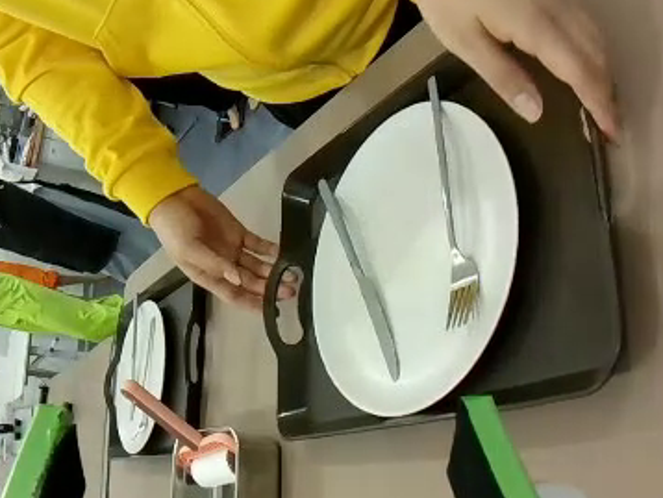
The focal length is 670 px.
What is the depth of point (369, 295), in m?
0.57
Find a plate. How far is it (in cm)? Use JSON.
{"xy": [389, 189], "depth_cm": 60.4}
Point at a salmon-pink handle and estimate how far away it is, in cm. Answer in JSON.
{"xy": [134, 389], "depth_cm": 71.7}
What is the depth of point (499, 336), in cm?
45.1
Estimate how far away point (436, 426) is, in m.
0.49
